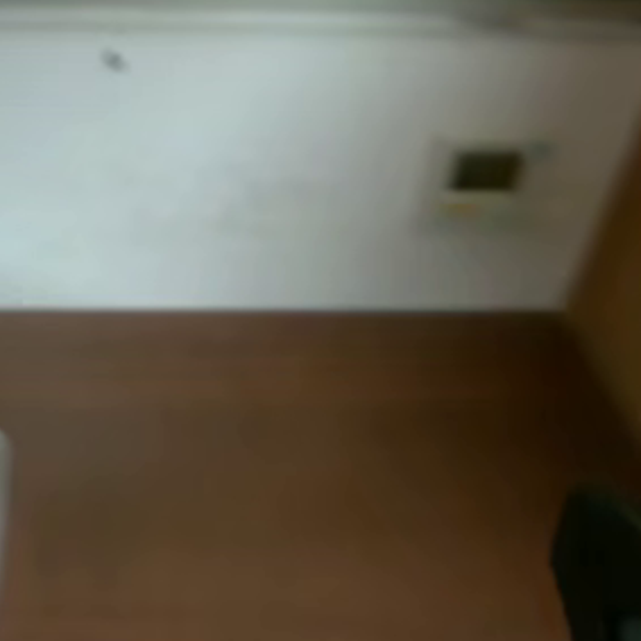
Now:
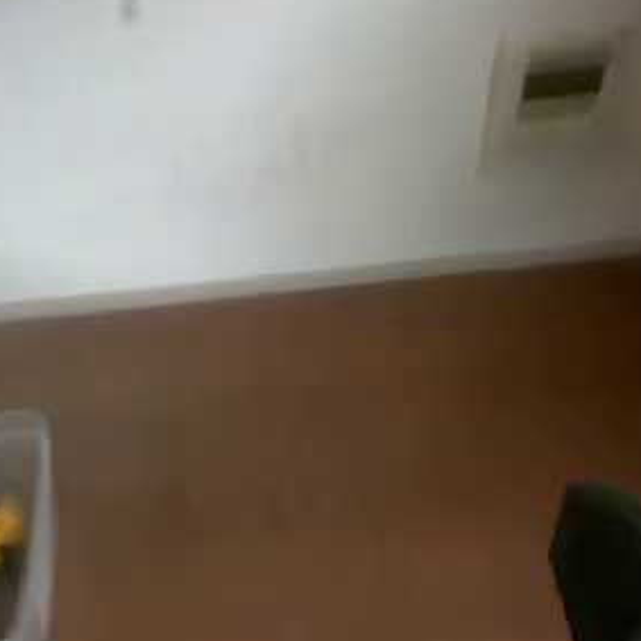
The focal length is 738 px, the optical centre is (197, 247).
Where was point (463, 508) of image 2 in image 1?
[345, 536]
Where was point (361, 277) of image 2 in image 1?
[293, 316]
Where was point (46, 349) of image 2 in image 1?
[7, 353]
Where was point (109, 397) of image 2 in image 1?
[60, 405]
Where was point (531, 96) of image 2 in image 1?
[457, 181]
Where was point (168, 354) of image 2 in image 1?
[116, 370]
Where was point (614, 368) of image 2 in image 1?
[492, 425]
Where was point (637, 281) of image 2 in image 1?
[526, 348]
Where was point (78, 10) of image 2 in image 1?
[69, 66]
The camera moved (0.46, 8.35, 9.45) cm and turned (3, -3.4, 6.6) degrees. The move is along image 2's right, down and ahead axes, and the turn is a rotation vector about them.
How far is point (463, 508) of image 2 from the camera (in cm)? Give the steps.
Same point in image 1: (345, 536)
Lens distortion: small
Corrected for the turn = (345, 536) rotated by (-3, 3.4, -6.6) degrees = (431, 564)
Disparity in y = 564 - 508 = 56 px
Pixels from centre = 564 - 247 = 317 px
Depth = (focal length * move down - pixels from centre * move ahead) / disparity = (738 * 8.35 - 317 * 9.45) / 56 = (6162.3 - 2995.65) / 56 = 3166.65 / 56 = 56.5 cm
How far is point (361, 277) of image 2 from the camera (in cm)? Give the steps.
Same point in image 1: (293, 316)
Lens distortion: small
Corrected for the turn = (293, 316) rotated by (-3, 3.4, -6.6) degrees = (348, 342)
Disparity in y = 342 - 277 = 65 px
Pixels from centre = 342 - 247 = 95 px
Depth = (focal length * move down - pixels from centre * move ahead) / disparity = (738 * 8.35 - 95 * 9.45) / 65 = (6162.3 - 897.75) / 65 = 5264.55 / 65 = 81.0 cm
